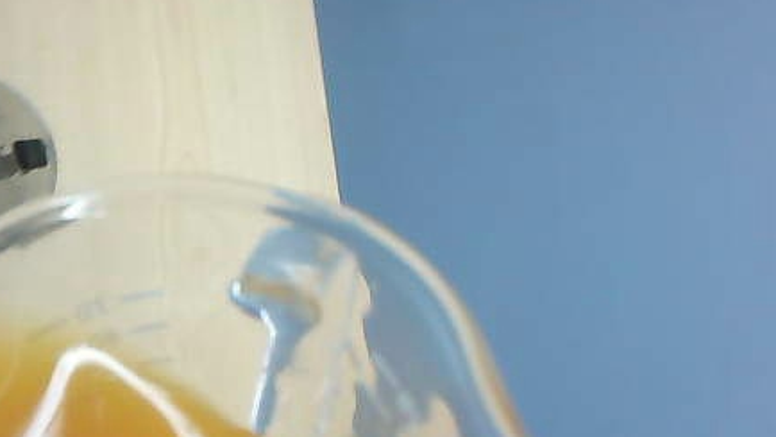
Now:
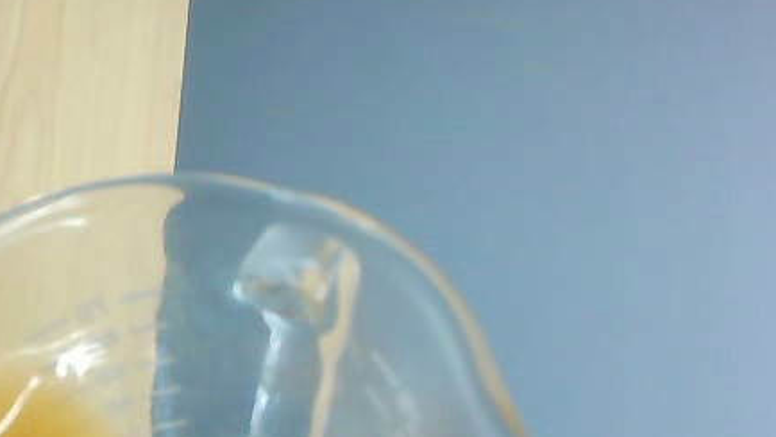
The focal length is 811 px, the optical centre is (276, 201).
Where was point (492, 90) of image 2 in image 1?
[655, 33]
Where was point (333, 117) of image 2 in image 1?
[487, 107]
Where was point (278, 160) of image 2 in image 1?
[440, 165]
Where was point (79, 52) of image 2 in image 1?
[222, 107]
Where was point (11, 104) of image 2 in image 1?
[169, 170]
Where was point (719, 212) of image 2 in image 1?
out of view
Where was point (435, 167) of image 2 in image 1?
[611, 130]
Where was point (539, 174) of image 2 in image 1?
[733, 108]
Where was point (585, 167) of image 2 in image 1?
out of view
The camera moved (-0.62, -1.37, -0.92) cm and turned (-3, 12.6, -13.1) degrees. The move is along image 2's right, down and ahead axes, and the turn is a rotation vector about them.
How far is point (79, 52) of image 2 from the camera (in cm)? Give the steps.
Same point in image 1: (222, 107)
Lens distortion: small
Corrected for the turn = (222, 107) rotated by (3, -12.6, 13.1) degrees = (67, 28)
Disparity in y = 28 − 52 = -24 px
Pixels from centre = 28 − 201 = -173 px
Depth = (focal length × move down − pixels from centre × move ahead) / disparity = (811 × (-1.37) − (-173) × (-0.92)) / (-24) = (-1111.07 − 159.16) / (-24) = -1270.23 / (-24) = 52.9 cm
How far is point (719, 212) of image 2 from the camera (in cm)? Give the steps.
Same point in image 1: out of view, so can't triangulate
Depth by eye ≈ 53.8 cm
